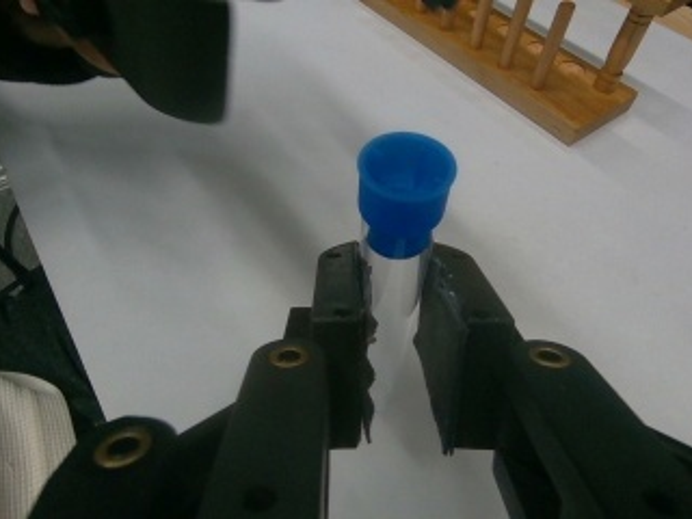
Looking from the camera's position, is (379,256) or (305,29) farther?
(305,29)

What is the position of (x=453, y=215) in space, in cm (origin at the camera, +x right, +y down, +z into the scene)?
(6.2, -2.6, 27.4)

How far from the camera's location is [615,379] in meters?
0.218

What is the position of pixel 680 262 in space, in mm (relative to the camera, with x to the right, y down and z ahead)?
(184, 2, 258)

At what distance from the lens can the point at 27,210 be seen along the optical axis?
269mm

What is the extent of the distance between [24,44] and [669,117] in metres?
0.396

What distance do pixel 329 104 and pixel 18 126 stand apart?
0.686 ft

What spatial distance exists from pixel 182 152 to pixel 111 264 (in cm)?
8.9

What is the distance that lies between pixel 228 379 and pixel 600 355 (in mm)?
176

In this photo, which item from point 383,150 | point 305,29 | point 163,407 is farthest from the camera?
point 305,29

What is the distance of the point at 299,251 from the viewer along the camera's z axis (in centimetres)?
25.6

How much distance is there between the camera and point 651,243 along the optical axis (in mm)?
265

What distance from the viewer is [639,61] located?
0.369m

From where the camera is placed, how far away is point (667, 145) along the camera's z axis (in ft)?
1.028

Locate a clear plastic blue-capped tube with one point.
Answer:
[398, 232]

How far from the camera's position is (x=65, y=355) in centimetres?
28.2

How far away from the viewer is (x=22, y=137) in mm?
305

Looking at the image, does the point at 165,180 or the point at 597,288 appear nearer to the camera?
the point at 597,288
